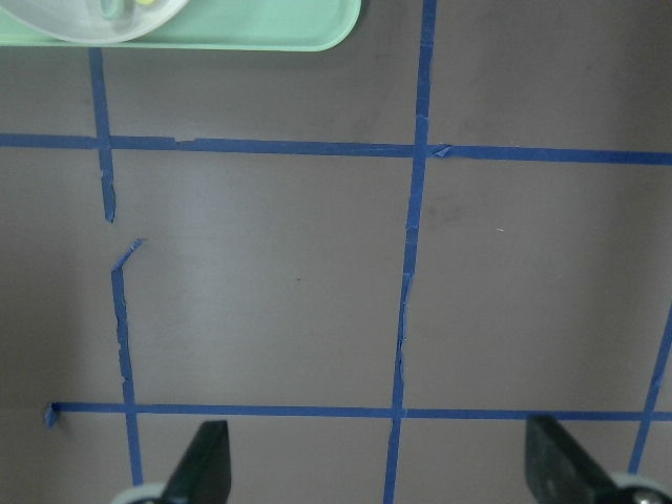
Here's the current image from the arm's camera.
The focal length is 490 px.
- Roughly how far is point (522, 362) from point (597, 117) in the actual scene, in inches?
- 9 in
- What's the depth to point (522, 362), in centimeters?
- 44 cm
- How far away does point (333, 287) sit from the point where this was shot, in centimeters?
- 41 cm
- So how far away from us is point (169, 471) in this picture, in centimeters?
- 47 cm
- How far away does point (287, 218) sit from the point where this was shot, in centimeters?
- 39 cm
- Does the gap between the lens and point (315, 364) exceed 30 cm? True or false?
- True
